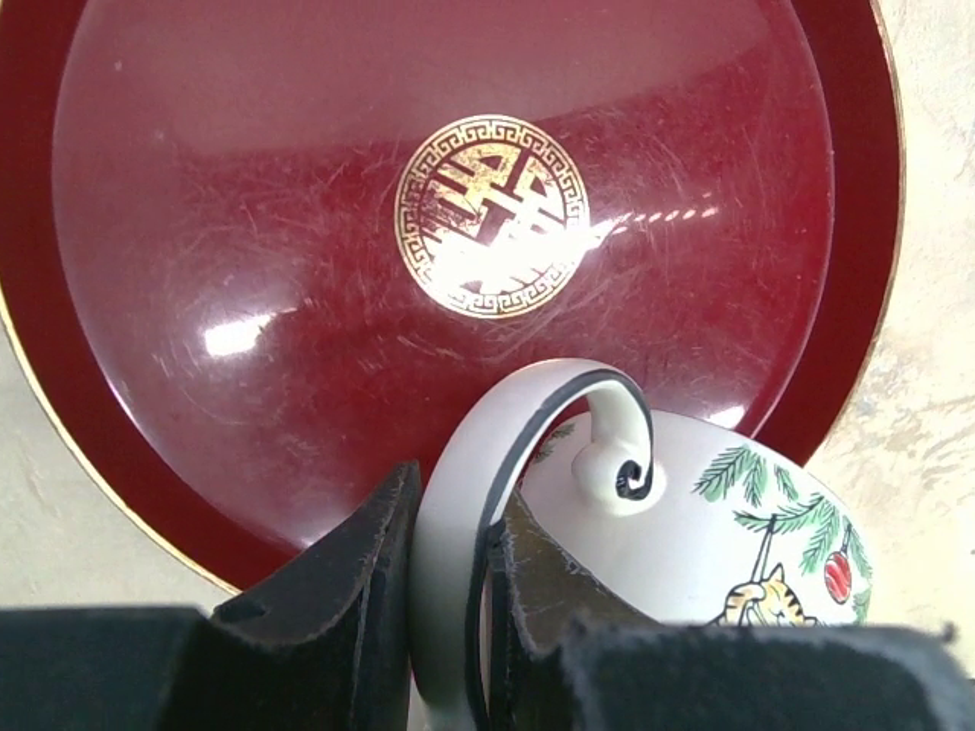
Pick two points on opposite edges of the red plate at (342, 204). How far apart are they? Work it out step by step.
Actual size ≈ 30.0 cm
Edge pixels: (0, 292), (884, 292)
Size in the image = 884 - 0 = 884 px
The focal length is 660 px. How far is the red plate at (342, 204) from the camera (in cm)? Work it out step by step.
Distance = focal length × actual size / size in the image = 660 × 30.0 / 884 = 22.4 cm
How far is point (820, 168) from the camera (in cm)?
25.5
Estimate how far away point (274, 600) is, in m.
0.074
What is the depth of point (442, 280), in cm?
23.1
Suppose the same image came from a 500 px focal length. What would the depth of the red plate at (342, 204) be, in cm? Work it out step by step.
Distance = focal length × actual size / size in the image = 500 × 30.0 / 884 = 17.0 cm
